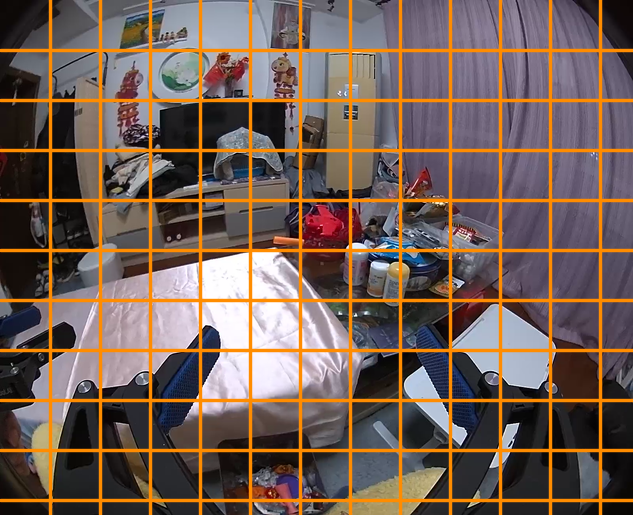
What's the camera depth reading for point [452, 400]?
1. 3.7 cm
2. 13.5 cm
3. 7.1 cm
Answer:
3.
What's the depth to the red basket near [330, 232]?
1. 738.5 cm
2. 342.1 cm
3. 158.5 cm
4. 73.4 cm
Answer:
4.
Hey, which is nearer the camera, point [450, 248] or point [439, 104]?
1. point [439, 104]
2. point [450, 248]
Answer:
2.
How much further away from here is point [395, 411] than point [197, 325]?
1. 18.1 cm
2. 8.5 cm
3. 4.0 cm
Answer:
1.
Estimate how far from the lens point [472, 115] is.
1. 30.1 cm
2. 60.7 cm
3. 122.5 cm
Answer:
3.
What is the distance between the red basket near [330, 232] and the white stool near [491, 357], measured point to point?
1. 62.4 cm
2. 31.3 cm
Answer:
1.
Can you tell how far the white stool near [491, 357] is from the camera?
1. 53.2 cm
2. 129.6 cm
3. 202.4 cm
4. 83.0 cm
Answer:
1.
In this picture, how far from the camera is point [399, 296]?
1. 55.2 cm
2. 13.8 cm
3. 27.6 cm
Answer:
1.
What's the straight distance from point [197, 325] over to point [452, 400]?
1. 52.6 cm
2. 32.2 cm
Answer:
1.
